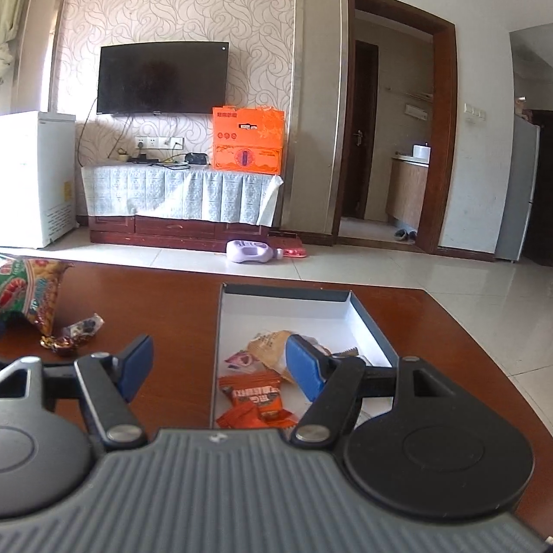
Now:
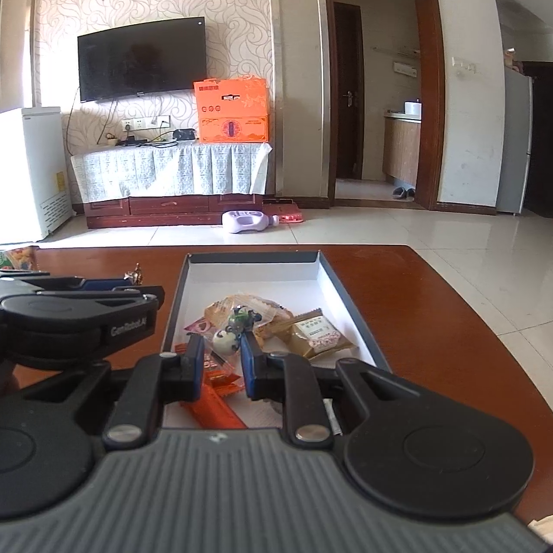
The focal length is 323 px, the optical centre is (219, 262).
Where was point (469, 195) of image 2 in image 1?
[468, 241]
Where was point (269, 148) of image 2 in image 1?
[280, 181]
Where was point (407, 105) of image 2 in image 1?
[416, 148]
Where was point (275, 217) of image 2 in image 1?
[279, 250]
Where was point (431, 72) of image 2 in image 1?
[443, 117]
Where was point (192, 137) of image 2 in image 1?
[203, 162]
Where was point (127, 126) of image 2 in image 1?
[139, 144]
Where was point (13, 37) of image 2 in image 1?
[36, 38]
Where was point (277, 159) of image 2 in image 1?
[285, 192]
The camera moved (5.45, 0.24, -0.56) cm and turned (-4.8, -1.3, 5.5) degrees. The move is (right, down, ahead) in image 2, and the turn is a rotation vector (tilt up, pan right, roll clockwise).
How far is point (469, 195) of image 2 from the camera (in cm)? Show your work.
Same point in image 1: (468, 241)
Lens distortion: too large to triangulate
Estimated depth ≈ 224.4 cm
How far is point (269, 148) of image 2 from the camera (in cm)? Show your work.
Same point in image 1: (280, 181)
Lens distortion: too large to triangulate
Estimated depth ≈ 176.6 cm
